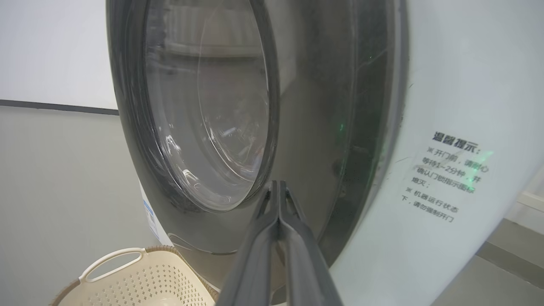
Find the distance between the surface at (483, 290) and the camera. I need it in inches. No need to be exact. 22 inches
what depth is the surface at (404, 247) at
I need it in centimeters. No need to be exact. 11 centimeters
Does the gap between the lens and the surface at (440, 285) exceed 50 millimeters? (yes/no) yes
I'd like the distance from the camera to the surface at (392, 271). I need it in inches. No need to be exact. 5 inches
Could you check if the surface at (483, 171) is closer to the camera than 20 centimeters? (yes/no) yes
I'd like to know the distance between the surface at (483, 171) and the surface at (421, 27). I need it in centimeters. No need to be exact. 7 centimeters
